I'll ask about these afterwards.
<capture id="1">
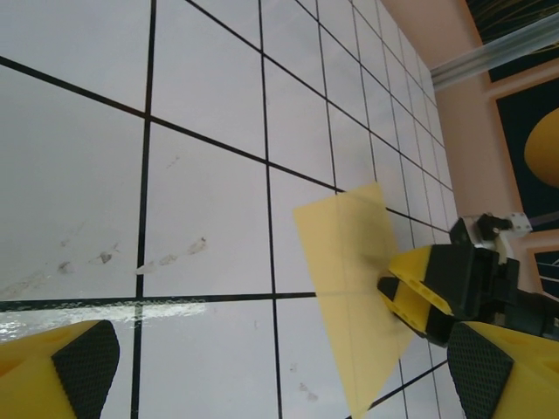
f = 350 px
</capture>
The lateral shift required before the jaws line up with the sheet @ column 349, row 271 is 7 centimeters right.
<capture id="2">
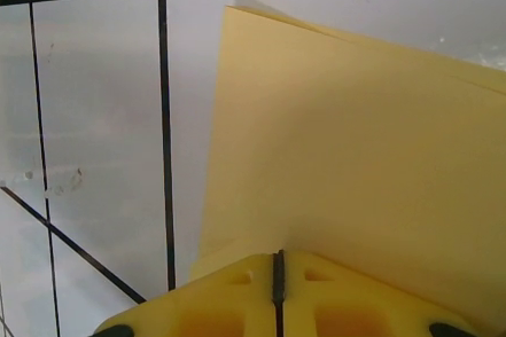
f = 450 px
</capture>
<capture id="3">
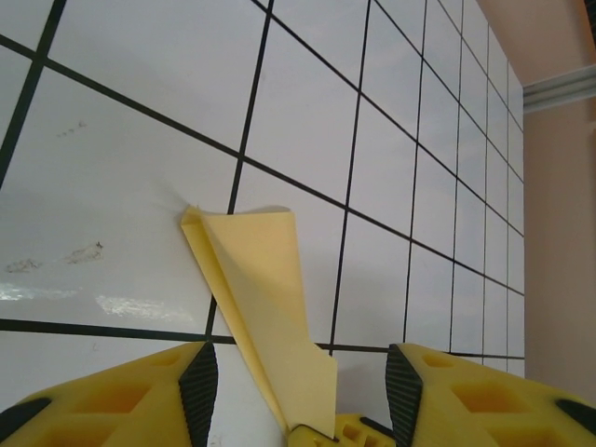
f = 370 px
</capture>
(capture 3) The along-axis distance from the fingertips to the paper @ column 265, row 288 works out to 11 centimeters.
